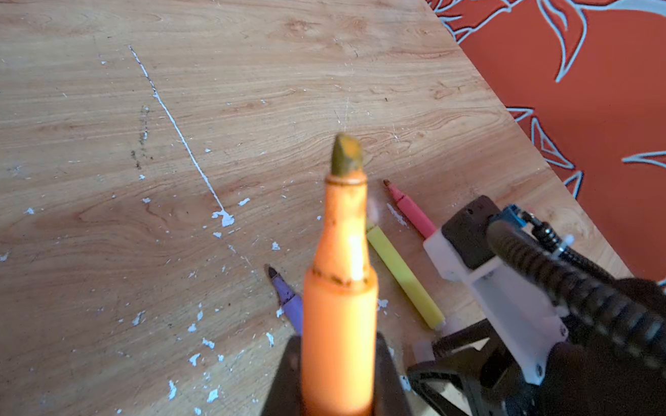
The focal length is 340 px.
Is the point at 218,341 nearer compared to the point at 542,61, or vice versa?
the point at 218,341

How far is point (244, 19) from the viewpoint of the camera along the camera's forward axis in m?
0.375

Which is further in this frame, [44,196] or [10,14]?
[10,14]

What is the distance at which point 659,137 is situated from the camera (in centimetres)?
52.4

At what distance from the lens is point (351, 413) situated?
0.240 feet

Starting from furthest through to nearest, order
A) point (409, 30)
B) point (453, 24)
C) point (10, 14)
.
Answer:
point (453, 24) → point (409, 30) → point (10, 14)

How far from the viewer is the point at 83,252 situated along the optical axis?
217 millimetres

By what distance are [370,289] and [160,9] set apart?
0.373 metres

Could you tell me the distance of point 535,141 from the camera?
0.655 m

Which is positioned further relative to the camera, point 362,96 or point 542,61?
point 542,61

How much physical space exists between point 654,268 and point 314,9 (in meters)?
0.670

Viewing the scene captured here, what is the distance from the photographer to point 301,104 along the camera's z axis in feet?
1.186

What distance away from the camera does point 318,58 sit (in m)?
0.409

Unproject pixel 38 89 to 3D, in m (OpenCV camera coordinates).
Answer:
(-0.218, -0.082, 0.240)

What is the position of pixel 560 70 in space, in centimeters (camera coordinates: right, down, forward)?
(40.6, -23.2, 58.8)

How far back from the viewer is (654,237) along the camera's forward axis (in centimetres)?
57.2

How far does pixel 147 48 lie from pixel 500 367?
0.360 metres

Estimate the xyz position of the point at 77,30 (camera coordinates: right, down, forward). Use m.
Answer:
(-0.219, -0.142, 0.272)

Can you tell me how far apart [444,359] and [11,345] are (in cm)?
25.3

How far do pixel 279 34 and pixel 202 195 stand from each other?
0.755ft

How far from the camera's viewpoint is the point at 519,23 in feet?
2.000

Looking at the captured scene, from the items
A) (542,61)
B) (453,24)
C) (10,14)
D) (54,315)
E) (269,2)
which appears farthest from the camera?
(453,24)

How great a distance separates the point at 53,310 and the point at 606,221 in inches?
29.92
